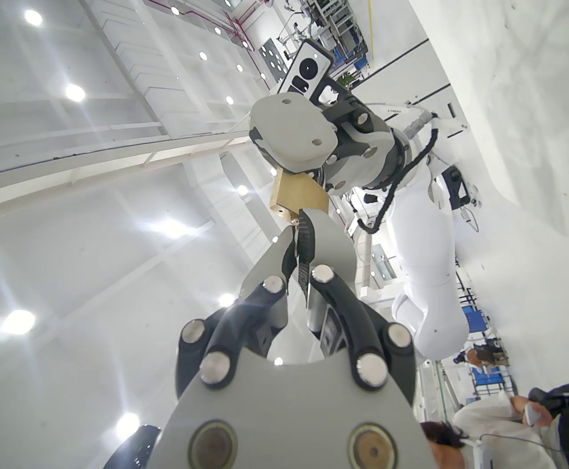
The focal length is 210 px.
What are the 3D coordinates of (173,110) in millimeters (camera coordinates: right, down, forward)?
(-2176, -2116, 3913)

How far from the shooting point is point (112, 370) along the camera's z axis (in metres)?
2.227

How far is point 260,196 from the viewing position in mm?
5095

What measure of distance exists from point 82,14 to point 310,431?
6.369m

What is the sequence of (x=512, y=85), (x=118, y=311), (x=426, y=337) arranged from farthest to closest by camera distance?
(x=118, y=311) → (x=426, y=337) → (x=512, y=85)

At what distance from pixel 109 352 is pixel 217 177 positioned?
10.616 feet

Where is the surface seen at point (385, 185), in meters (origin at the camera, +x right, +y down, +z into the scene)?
(0.123, -0.046, 0.267)

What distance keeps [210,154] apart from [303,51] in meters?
4.522

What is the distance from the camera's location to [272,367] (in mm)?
62

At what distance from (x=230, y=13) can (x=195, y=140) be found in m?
5.561

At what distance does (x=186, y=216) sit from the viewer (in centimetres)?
373.3

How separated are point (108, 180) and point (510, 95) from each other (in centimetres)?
382.6

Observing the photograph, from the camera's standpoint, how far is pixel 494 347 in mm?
3655

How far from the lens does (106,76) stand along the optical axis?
3.472 metres

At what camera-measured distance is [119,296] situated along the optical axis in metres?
2.608

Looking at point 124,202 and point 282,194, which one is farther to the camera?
point 124,202

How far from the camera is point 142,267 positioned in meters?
2.927

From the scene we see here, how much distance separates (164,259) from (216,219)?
1193mm

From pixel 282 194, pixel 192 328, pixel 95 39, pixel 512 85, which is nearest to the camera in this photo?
pixel 192 328

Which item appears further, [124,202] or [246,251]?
[246,251]

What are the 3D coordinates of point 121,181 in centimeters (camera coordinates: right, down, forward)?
(-250.5, -60.6, 306.7)

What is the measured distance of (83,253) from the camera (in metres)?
2.456

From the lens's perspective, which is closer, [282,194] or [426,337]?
[282,194]
